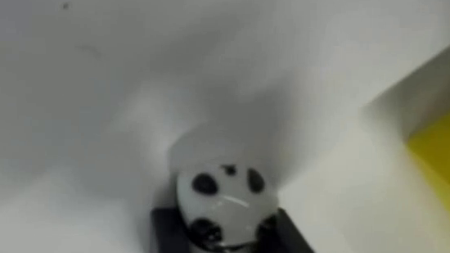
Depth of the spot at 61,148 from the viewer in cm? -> 15.5
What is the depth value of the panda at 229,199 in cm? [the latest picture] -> 15.7
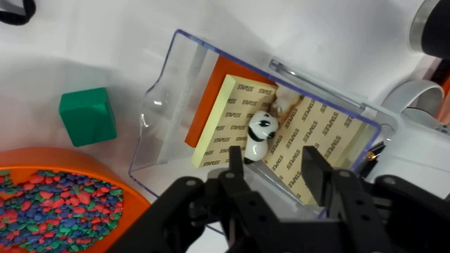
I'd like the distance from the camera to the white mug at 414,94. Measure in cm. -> 31.4
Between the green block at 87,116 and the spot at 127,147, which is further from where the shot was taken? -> spot at 127,147
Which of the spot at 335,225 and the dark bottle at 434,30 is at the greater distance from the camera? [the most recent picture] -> dark bottle at 434,30
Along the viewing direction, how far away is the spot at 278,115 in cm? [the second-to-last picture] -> 16.6
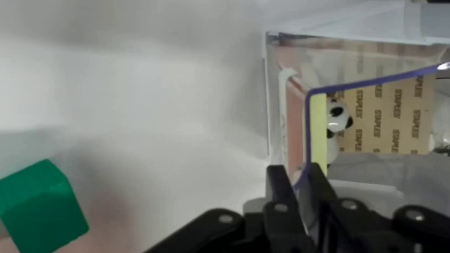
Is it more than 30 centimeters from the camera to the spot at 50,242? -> No.
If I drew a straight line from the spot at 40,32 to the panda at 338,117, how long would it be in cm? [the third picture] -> 15.6
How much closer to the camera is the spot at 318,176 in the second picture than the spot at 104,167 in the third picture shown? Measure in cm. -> 7.0
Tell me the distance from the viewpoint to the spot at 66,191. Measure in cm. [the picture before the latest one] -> 21.2
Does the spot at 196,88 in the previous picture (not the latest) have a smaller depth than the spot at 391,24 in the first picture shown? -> No.
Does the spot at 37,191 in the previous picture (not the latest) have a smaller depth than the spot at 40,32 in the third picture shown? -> No.
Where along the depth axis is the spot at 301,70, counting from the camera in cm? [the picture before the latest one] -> 25.9
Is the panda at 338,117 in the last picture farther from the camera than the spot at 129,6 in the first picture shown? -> Yes.
